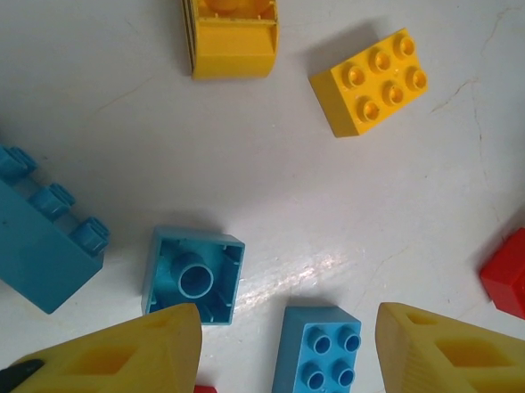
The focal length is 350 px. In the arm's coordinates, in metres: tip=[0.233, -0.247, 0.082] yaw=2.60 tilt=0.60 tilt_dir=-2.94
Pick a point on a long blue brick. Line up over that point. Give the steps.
Long blue brick: at (42, 235)
Going straight down, the gripper lands at: (235, 278)
Error right in the image: about -0.059 m
Error up in the image: about 0.023 m
Image right, in the arm's axes = (cos(yaw), sin(yaw)) = (cos(2.60), sin(2.60)) = (-0.857, 0.516)
Image up, in the arm's axes = (-sin(yaw), cos(yaw)) = (-0.516, -0.857)
Move = error right * image right + error up * image up = -0.059 * (-0.857, 0.516) + 0.023 * (-0.516, -0.857) = (0.039, -0.050) m
New position = tip + move = (0.233, -0.247) + (0.039, -0.050) = (0.272, -0.297) m
Distance to move = sqrt(0.039^2 + (-0.050)^2) = 0.063 m
Lined up before moving (within 0.02 m)? 0.063 >= 0.02, so no
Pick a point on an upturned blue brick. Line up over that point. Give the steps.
Upturned blue brick: at (192, 275)
Going straight down, the gripper lands at: (235, 278)
Error right in the image: about -0.015 m
Error up in the image: about 0.002 m
Image right, in the arm's axes = (cos(yaw), sin(yaw)) = (cos(2.60), sin(2.60)) = (-0.857, 0.516)
Image up, in the arm's axes = (-sin(yaw), cos(yaw)) = (-0.516, -0.857)
Move = error right * image right + error up * image up = -0.015 * (-0.857, 0.516) + 0.002 * (-0.516, -0.857) = (0.012, -0.009) m
New position = tip + move = (0.233, -0.247) + (0.012, -0.009) = (0.245, -0.256) m
Distance to move = sqrt(0.012^2 + (-0.009)^2) = 0.015 m
Lined up before moving (within 0.02 m)? 0.015 < 0.02, so yes
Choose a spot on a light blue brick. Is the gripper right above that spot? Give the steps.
Light blue brick: at (315, 356)
Going straight down, the gripper lands at: (235, 278)
Error right in the image: about 0.037 m
Error up in the image: about -0.042 m
Image right, in the arm's axes = (cos(yaw), sin(yaw)) = (cos(2.60), sin(2.60)) = (-0.857, 0.516)
Image up, in the arm's axes = (-sin(yaw), cos(yaw)) = (-0.516, -0.857)
Move = error right * image right + error up * image up = 0.037 * (-0.857, 0.516) + (-0.042) * (-0.516, -0.857) = (-0.010, 0.055) m
New position = tip + move = (0.233, -0.247) + (-0.010, 0.055) = (0.223, -0.192) m
Distance to move = sqrt((-0.010)^2 + 0.055^2) = 0.056 m
Lined up (within 0.02 m)? 0.056 >= 0.02, so no
